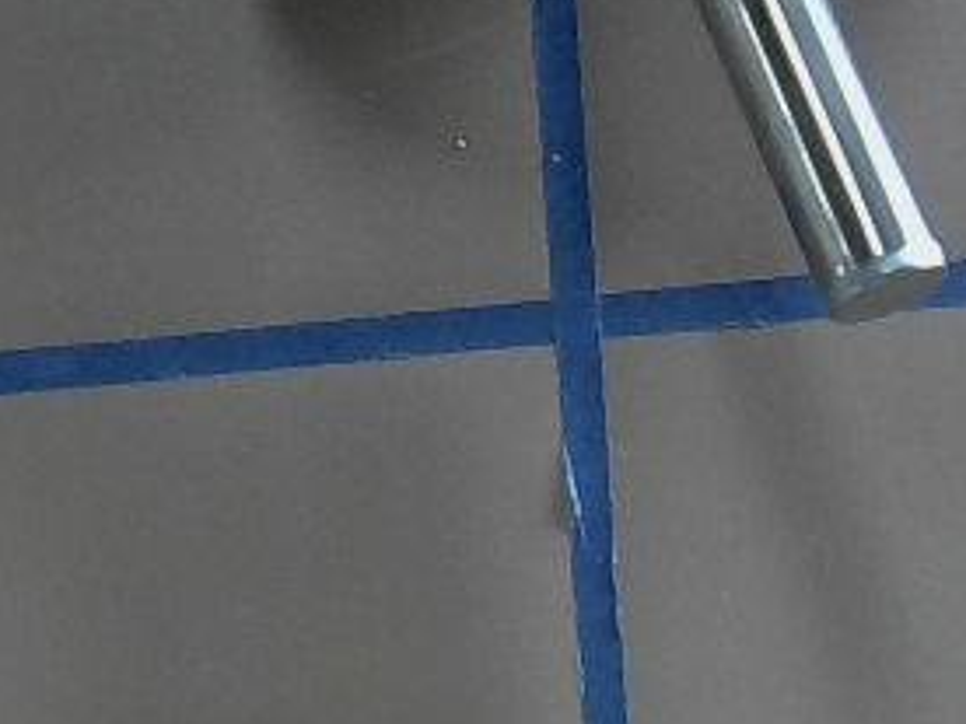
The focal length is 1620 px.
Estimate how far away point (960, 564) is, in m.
0.348
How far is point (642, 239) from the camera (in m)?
0.355
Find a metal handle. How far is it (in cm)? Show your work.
Position in the image: (873, 250)
Edges: (721, 58), (830, 10)
Size in the image = √((830 - 721)² + (58 - 10)²) = 119 px
True size ≈ 1.8 cm
Depth = focal length × true size / size in the image = 1620 × 1.8 / 119 = 24.5 cm
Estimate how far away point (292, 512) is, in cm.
36.2
